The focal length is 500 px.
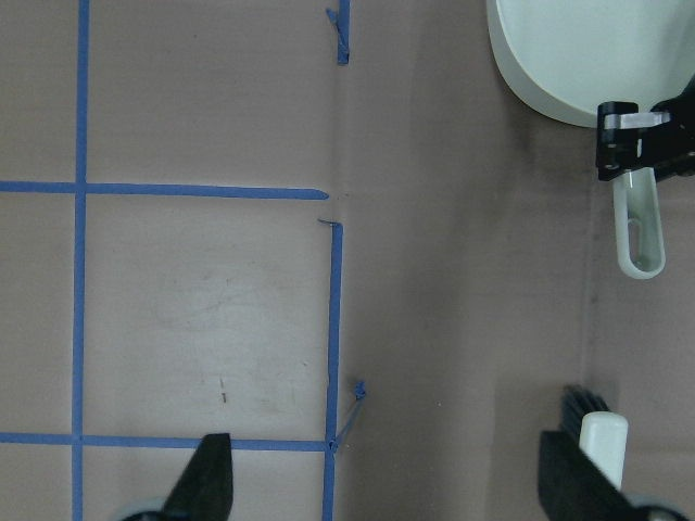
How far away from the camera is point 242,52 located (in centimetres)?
46.7

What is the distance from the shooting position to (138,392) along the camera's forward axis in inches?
18.73

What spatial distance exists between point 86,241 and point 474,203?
0.36 metres

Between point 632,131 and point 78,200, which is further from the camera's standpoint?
point 78,200

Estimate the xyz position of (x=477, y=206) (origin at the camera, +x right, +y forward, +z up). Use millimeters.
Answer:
(119, 473, 53)

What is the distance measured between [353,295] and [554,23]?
0.31m

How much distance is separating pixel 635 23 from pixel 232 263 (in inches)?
17.22

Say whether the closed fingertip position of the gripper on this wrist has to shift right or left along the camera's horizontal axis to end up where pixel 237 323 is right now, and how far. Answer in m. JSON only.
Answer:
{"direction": "left", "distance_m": 0.119}

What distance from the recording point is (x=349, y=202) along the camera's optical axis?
18.59 inches

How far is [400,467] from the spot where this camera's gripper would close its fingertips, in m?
0.35

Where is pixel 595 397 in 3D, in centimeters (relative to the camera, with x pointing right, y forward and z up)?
(23.0, 47.2, -12.7)

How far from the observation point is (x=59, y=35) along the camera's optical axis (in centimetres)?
46.4

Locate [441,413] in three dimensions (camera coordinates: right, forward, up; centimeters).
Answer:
(8.7, 47.9, -14.3)

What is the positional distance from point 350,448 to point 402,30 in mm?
396

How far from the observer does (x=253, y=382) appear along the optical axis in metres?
0.48

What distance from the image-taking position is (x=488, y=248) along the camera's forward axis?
1.557 feet

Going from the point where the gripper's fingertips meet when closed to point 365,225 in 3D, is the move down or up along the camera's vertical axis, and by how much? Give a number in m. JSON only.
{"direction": "up", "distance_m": 0.093}

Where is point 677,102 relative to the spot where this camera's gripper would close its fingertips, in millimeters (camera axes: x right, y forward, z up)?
(180, 135, 152)

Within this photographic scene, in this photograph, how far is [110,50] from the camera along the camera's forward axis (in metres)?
0.47

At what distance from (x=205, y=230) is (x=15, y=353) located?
0.702 ft

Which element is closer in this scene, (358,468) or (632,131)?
(632,131)

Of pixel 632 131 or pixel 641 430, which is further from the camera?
pixel 641 430

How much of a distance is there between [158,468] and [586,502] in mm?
455

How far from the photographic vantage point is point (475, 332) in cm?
47.7

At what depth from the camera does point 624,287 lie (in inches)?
18.78
